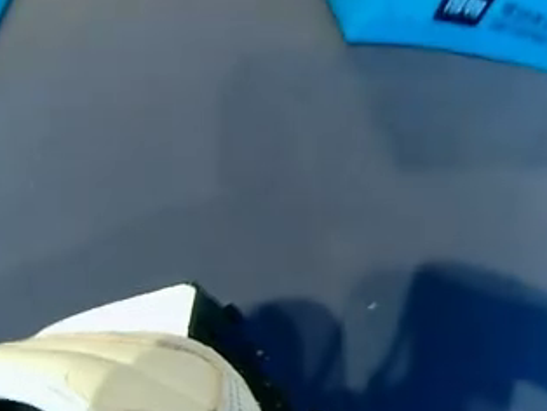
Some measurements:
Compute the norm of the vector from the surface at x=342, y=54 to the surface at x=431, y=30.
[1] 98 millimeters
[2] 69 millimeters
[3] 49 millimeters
1
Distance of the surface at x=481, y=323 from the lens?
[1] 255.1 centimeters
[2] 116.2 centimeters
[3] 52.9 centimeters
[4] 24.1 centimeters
4
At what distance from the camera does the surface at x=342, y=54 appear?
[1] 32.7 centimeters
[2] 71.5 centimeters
1
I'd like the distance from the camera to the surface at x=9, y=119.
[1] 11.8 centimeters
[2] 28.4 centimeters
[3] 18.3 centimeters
2
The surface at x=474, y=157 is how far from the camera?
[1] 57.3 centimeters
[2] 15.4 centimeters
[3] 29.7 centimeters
3
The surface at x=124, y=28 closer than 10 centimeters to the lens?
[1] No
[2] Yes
1
